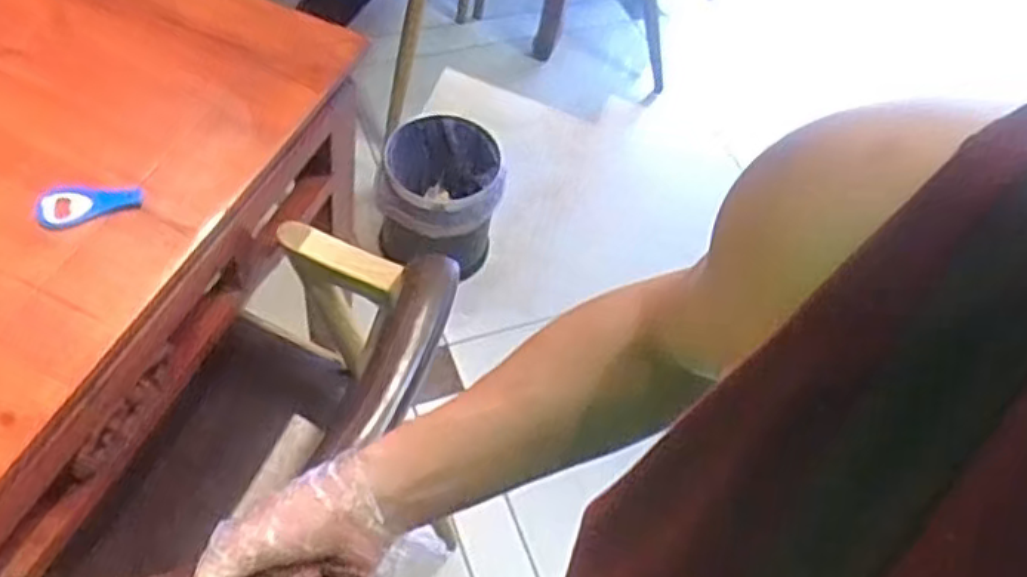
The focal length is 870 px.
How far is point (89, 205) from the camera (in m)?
0.801
